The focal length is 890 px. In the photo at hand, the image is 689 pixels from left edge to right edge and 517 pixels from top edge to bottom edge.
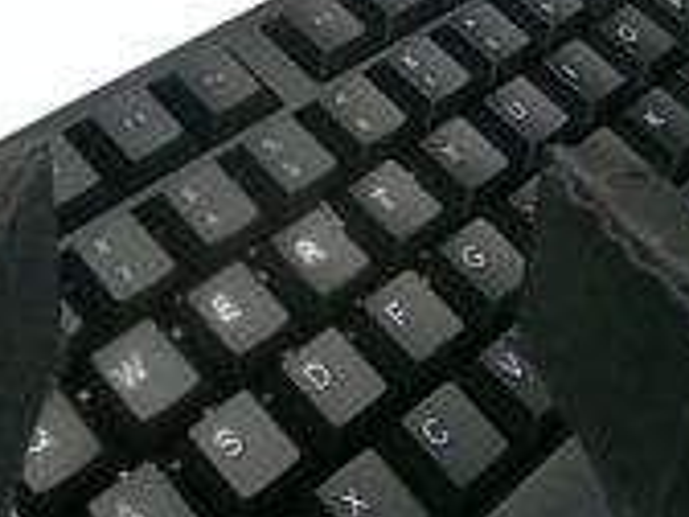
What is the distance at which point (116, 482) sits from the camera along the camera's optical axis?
0.13 meters

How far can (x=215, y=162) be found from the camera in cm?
16.1

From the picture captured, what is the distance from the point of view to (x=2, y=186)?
95mm

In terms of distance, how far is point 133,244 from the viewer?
14.8cm

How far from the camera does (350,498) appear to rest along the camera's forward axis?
13.5 centimetres

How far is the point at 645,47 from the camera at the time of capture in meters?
0.20

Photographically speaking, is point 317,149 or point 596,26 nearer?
point 317,149

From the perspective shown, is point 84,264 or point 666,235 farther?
point 84,264

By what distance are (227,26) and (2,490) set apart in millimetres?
120

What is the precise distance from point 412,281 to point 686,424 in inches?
3.09

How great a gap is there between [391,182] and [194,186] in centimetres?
3.6

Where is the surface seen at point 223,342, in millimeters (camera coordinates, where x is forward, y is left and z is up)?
(143, 20, -14)

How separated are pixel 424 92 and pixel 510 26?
2.9cm

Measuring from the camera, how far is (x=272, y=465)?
134mm

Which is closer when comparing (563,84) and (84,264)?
(84,264)

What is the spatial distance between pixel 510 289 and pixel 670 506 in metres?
0.08

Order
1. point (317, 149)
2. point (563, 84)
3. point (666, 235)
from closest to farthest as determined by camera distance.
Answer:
1. point (666, 235)
2. point (317, 149)
3. point (563, 84)

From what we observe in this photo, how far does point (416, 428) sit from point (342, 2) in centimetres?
9.8

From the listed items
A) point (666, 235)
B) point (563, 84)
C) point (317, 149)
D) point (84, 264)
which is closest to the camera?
point (666, 235)

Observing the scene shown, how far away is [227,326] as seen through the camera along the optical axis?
0.14m

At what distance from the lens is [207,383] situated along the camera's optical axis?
14.1cm

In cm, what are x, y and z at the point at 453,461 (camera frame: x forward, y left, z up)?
(14.2, -1.6, -3.2)

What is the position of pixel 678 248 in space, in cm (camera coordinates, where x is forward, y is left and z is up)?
(8.7, -3.1, 0.1)
